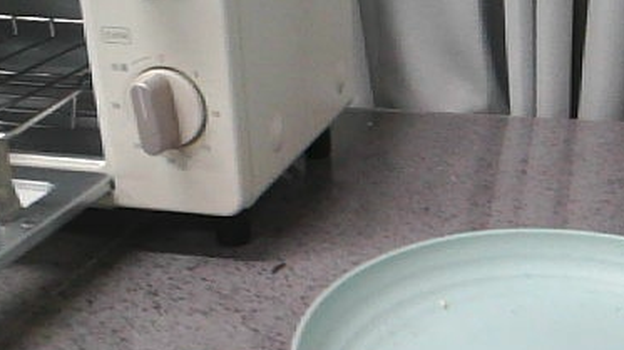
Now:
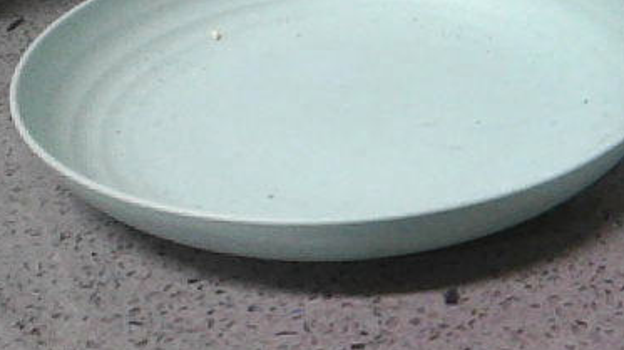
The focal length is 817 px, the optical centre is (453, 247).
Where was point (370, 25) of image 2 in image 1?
[577, 311]
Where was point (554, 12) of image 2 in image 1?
out of view
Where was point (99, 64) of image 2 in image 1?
[350, 326]
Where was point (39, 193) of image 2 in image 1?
out of view
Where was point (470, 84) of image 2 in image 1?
out of view
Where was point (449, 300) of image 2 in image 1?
out of view
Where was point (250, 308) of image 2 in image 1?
out of view
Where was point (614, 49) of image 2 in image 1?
out of view
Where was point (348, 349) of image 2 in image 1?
out of view
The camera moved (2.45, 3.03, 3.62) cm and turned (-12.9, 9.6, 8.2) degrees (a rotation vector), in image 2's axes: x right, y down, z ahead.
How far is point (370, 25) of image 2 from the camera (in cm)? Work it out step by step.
Match in image 1: (577, 311)
Lens distortion: small
With the camera's turn undone = (577, 311) rotated by (12.9, -9.6, -8.2) degrees = (434, 118)
Shift in y = 118 - 25 = 93 px
Pixels from centre = 118 - 247 = -129 px
Depth = (focal length * move down - pixels from centre * move ahead) / shift = (817 * 3.03 - (-129) * 3.62) / 93 = (2475.51 - (-466.98)) / 93 = 2942.49 / 93 = 31.6 cm
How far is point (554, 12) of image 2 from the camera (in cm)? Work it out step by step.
Match in image 1: out of view, so can't triangulate
Depth by eye: about 31.0 cm
